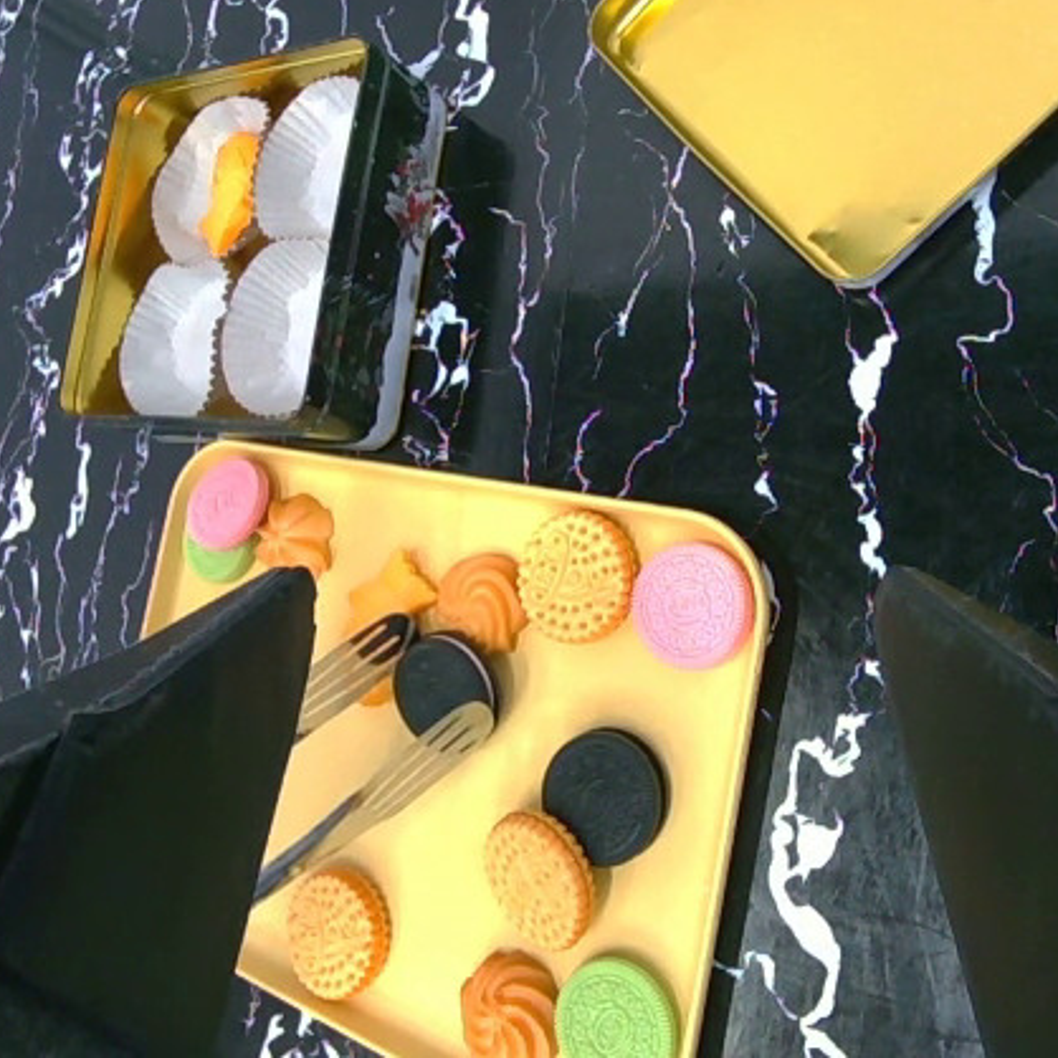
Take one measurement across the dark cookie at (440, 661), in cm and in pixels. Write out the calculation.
Actual span: about 3.0 cm
Edge pixels: (437, 633), (448, 713)
Span in the image = sqrt((448 - 437)^2 + (713 - 633)^2) = 81 px
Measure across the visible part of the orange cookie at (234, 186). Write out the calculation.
Actual span: about 6.3 cm
Edge pixels: (218, 257), (246, 134)
Span in the image = sqrt((246 - 218)^2 + (257 - 134)^2) = 126 px
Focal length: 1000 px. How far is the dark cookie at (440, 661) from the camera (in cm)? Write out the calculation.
Distance from the camera = focal length * actual span / span in the image = 1000 * 3.0 / 81 = 37.0 cm
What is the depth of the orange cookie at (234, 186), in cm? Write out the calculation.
Distance from the camera = focal length * actual span / span in the image = 1000 * 6.3 / 126 = 50.0 cm
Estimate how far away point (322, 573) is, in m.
0.439
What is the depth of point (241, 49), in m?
0.536
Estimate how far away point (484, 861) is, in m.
0.358
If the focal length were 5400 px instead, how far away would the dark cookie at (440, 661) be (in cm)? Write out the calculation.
Distance from the camera = focal length * actual span / span in the image = 5400 * 3.0 / 81 = 200.0 cm
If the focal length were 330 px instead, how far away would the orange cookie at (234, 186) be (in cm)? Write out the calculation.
Distance from the camera = focal length * actual span / span in the image = 330 * 6.3 / 126 = 16.5 cm
